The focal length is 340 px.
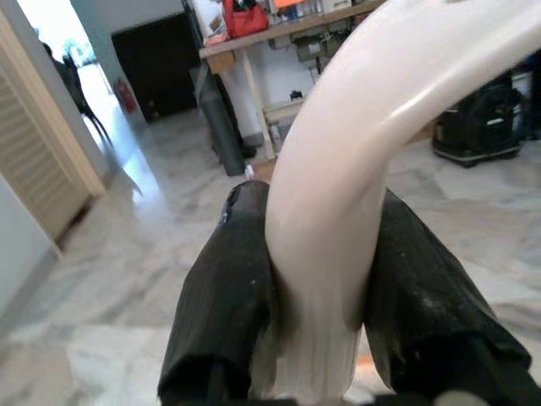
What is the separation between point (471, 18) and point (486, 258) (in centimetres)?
109.8

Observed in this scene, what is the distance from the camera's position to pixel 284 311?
6.6cm

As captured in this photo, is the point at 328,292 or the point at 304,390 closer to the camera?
the point at 328,292

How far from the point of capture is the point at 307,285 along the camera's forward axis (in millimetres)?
62

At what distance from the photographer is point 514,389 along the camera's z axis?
6.6 cm

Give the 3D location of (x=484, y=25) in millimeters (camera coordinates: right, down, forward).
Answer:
(38, -30, 61)

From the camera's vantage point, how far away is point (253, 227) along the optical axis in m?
0.067

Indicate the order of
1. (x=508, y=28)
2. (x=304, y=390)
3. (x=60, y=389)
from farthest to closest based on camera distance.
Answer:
(x=60, y=389), (x=304, y=390), (x=508, y=28)

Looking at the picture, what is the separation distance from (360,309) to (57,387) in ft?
3.927

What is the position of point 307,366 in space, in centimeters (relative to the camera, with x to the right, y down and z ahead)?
(0.9, 3.9, 7.7)

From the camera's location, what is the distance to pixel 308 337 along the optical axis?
7.0 centimetres

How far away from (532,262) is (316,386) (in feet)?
3.630

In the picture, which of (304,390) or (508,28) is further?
(304,390)

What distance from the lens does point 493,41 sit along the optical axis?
60mm

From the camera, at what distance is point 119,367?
96.8 centimetres

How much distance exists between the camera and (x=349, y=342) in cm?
7.6

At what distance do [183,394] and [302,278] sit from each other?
0.108ft
